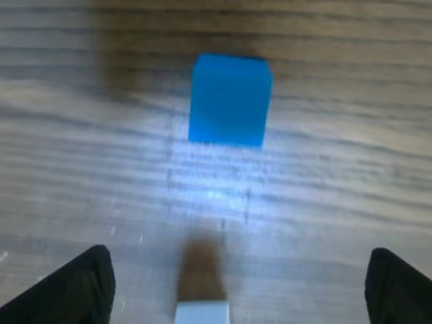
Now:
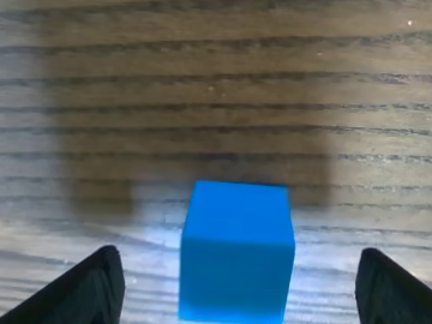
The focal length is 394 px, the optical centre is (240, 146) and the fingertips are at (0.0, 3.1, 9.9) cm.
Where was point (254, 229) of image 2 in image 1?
[244, 72]
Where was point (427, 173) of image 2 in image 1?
[367, 53]
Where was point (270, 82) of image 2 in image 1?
out of view
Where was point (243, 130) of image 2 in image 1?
[236, 13]
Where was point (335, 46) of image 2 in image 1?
out of view
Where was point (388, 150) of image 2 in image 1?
[338, 33]
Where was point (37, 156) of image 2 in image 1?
[83, 31]
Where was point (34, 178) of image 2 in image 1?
[78, 49]
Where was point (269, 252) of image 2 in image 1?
[254, 86]
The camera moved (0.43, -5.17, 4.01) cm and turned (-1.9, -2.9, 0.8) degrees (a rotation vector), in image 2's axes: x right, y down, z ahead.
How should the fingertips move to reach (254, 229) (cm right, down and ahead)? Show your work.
Same point in image 1: (244, 72)
Lens distortion: small
Without the rotation = (244, 72) rotated by (1.9, 2.9, -0.8) degrees = (263, 58)
Parallax in y = 58 - 229 = -171 px
Pixels from centre = 58 - 146 = -88 px
Depth = (focal length · move down - pixels from centre · move ahead) / parallax = (394 · (-5.17) - (-88) · 4.01) / (-171) = (-2036.98 - (-352.88)) / (-171) = -1684.1 / (-171) = 9.8 cm
Right of the camera = (x - centre x) · depth / focal length = (254 - 240) · 9.8 / 394 = 0.3 cm
Down from the camera = (y - centre y) · depth / focal length = (229 - 146) · 9.8 / 394 = 2.1 cm
From the fingertips = (right, down, depth) - fingertips = (0.3, 2.1, 9.8) - (0.0, 3.1, 9.9) = (0.3, -1.0, -0.1) cm
Is that point where the fingertips would close? yes
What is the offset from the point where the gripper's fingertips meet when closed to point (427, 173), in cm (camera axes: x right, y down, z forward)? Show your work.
Same point in image 1: (367, 53)
Lens distortion: small
Without the rotation = (367, 53) rotated by (1.9, 2.9, -0.8) degrees = (389, 35)
Parallax in y = 35 - 173 = -138 px
Pixels from centre = 35 - 146 = -111 px
Depth = (focal length · move down - pixels from centre · move ahead) / parallax = (394 · (-5.17) - (-111) · 4.01) / (-138) = (-2036.98 - (-445.11)) / (-138) = -1591.87 / (-138) = 11.5 cm
Right of the camera = (x - centre x) · depth / focal length = (427 - 240) · 11.5 / 394 = 5.5 cm
Down from the camera = (y - centre y) · depth / focal length = (173 - 146) · 11.5 / 394 = 0.8 cm
From the fingertips = (right, down, depth) - fingertips = (5.5, 0.8, 11.5) - (0.0, 3.1, 9.9) = (5.5, -2.3, 1.6) cm
Is that point where the fingertips would close? no
